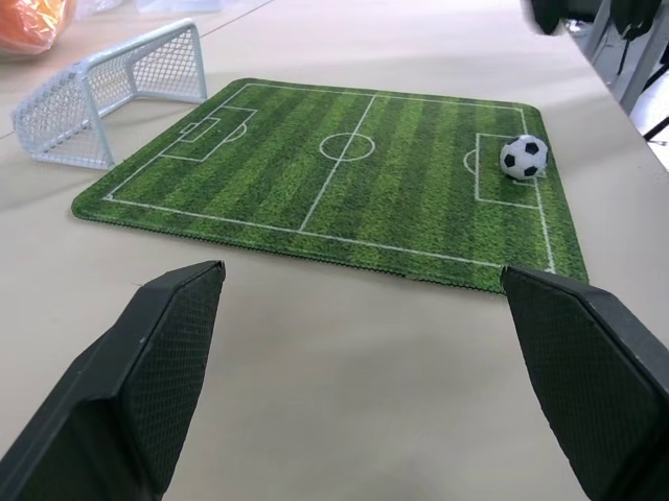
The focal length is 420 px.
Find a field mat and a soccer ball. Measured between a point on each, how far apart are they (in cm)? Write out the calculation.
Field mat: pixel (345, 177), depth ≈ 21.4 cm
Soccer ball: pixel (522, 157), depth ≈ 20.6 cm
Gap in the image plane ≈ 8.9 cm
Depth gap = 21.4 - 20.6 = 0.8 cm
Straight-line distance = √(gap in the image plane² + depth gap²) = √(8.9² + 0.8²) = 8.9 cm
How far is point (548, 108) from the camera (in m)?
0.29
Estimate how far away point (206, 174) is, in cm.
21.8
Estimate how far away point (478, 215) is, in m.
0.19
